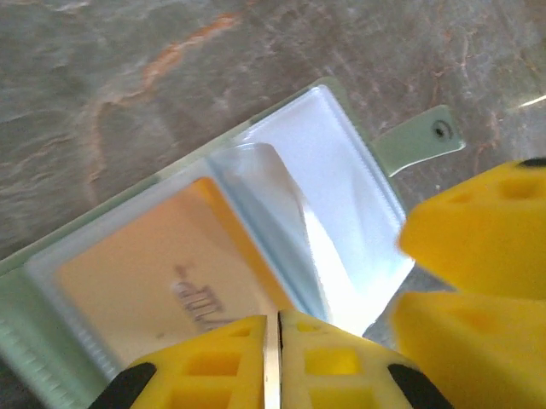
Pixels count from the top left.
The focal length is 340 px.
In terms of distance to the camera, which is greater: pixel 143,310 or pixel 410,29?

pixel 410,29

the depth at the orange card @ 145,273?

10.1 cm

Need the closer of pixel 95,336 and pixel 196,341 to the camera.

pixel 196,341

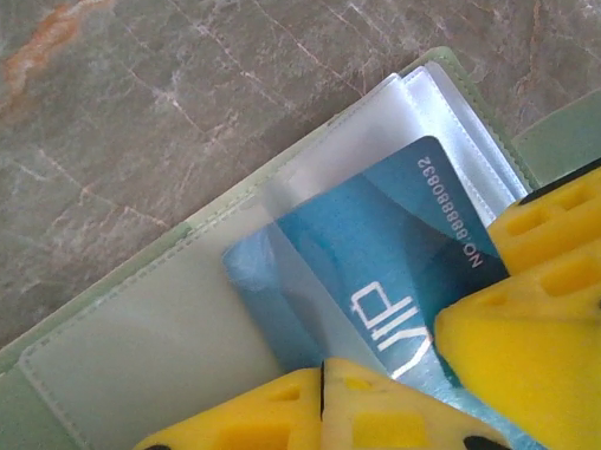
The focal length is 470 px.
the depth at the blue VIP credit card @ 377,237?

9.8 cm

Need the closer of the holder @ 141,356 and pixel 435,132 to the camera.

the holder @ 141,356

